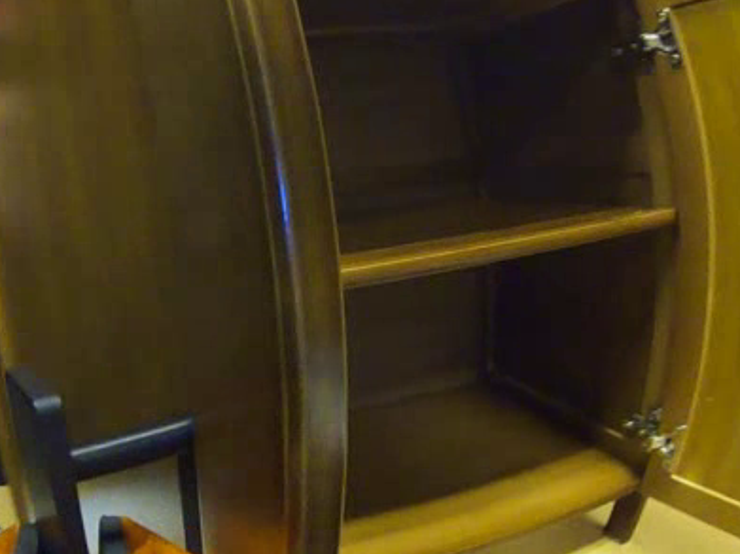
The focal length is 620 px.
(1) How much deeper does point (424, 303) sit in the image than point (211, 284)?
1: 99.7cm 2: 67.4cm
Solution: 2
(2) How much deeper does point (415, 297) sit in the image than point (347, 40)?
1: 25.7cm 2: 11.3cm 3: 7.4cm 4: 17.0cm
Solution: 2
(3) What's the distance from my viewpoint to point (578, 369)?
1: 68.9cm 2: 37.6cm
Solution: 1
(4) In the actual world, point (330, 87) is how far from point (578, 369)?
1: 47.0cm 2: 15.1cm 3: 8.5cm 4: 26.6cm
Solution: 1
